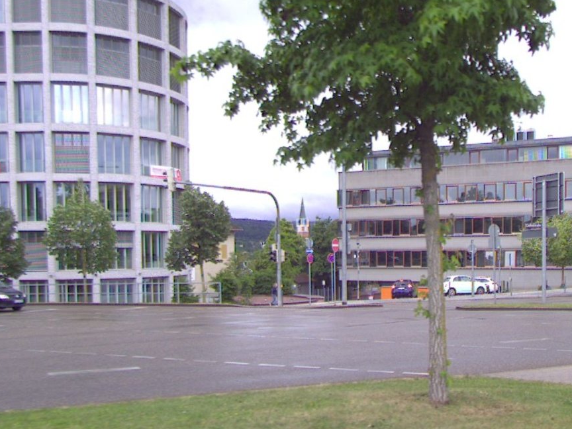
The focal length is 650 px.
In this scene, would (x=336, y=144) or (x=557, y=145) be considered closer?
(x=336, y=144)

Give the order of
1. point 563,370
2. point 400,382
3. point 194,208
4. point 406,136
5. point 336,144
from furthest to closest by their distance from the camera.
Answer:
point 194,208 > point 563,370 > point 400,382 > point 406,136 > point 336,144

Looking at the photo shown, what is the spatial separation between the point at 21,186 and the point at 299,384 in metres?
48.9

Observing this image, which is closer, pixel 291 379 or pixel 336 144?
pixel 336 144

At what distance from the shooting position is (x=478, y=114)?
19.2 feet

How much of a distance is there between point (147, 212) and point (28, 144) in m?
9.92

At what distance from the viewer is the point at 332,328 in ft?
55.4

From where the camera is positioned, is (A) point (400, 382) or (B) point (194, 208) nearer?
(A) point (400, 382)

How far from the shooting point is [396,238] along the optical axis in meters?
69.0

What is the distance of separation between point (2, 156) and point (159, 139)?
11771 millimetres

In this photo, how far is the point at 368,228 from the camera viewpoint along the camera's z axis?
70.4m

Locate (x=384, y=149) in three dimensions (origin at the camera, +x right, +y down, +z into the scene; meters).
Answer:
(1.11, -0.70, 7.26)

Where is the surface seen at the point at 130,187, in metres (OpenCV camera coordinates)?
(-12.11, -1.99, 53.44)

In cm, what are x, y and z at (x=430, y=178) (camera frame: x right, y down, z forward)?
(153, -36, 678)

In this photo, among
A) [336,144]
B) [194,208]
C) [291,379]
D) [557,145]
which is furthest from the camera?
[557,145]

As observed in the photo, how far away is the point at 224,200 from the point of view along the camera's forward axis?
34408 millimetres

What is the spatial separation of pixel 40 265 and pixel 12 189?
583 centimetres

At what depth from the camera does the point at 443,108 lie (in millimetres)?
5836

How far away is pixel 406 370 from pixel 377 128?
3700mm

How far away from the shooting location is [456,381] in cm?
799

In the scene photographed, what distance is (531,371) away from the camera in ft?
29.9

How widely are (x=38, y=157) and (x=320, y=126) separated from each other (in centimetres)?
4926

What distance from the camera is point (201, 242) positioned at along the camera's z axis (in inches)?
1319
